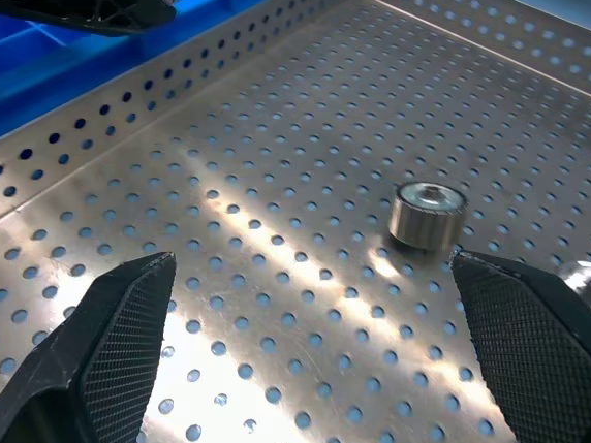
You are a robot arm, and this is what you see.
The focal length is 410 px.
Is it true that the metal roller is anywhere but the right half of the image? no
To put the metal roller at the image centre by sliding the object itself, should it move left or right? left
